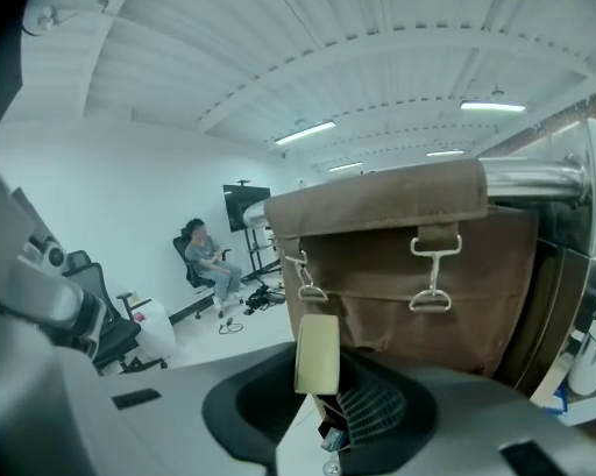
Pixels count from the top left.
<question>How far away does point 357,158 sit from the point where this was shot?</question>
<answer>Roughly 15.0 feet.</answer>
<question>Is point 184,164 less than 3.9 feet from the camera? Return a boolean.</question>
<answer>False</answer>
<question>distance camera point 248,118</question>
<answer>Depth: 9.9 feet.</answer>
